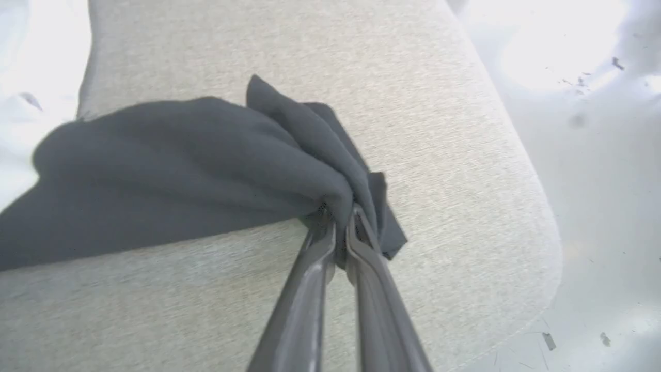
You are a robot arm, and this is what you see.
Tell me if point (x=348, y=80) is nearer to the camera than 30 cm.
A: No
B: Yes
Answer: B
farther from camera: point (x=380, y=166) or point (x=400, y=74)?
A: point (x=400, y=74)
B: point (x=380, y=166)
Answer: A
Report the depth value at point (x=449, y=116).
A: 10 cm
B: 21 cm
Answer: B
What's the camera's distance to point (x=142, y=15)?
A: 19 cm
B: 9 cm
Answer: A
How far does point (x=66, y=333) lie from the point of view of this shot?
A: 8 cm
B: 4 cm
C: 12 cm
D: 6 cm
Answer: C
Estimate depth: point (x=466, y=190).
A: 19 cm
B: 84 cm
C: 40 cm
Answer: A
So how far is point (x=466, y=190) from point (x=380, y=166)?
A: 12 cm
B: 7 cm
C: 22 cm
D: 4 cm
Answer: B
